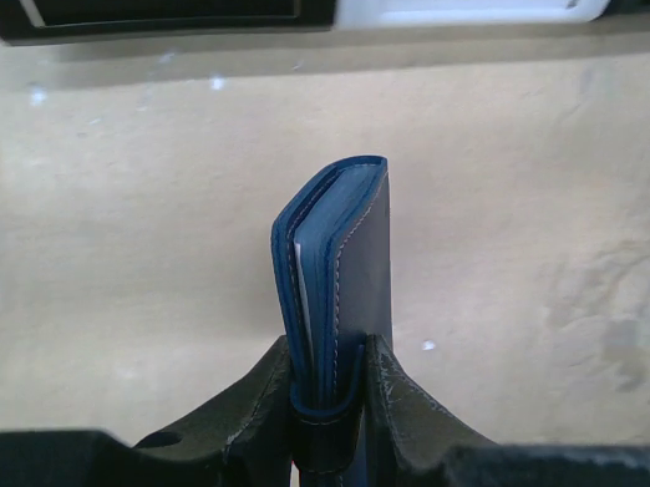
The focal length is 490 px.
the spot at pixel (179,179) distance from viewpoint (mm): 222
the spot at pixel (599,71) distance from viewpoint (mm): 248
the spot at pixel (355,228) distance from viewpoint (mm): 125
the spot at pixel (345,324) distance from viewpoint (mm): 117
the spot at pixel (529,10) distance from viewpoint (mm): 205
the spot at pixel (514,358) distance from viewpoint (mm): 262
